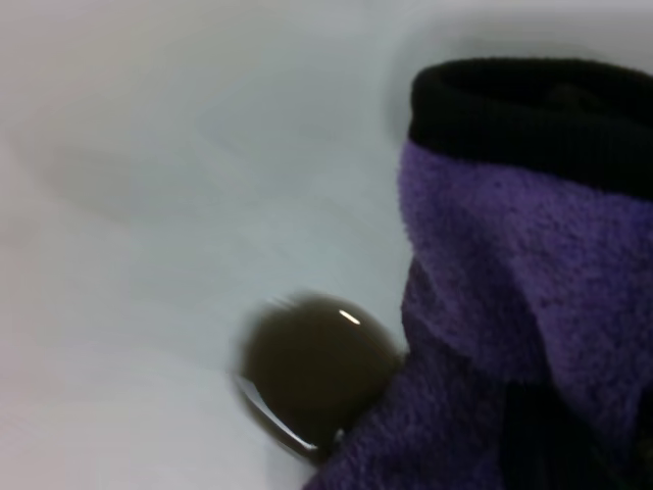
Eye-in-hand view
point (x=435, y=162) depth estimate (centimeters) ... 10.9
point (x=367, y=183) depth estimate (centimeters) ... 12.4
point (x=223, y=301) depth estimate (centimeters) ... 13.3
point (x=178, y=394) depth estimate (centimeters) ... 13.8
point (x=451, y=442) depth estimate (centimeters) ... 11.6
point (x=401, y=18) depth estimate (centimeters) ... 11.8
